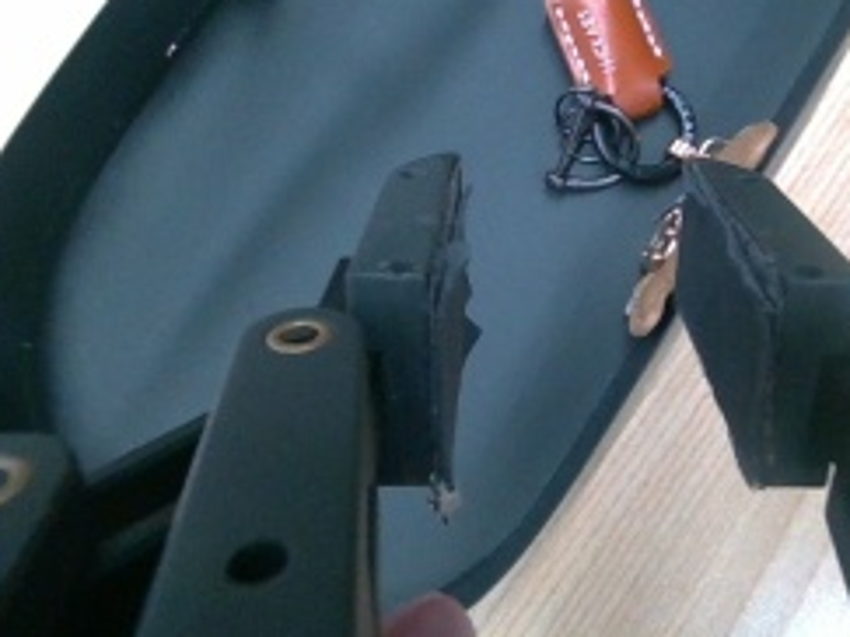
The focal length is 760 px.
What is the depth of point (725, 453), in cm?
19.2
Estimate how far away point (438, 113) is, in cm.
20.7
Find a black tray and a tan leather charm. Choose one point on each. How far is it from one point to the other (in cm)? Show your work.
Black tray: at (232, 110), depth ≈ 20.9 cm
Tan leather charm: at (610, 40), depth ≈ 19.7 cm
Gap in the image plane ≈ 10.4 cm
Depth gap = 20.9 - 19.7 = 1.2 cm
Total distance = sqrt(gap in the image plane^2 + depth gap^2) = sqrt(10.4^2 + 1.2^2) = 10.5 cm
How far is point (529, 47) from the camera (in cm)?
20.8
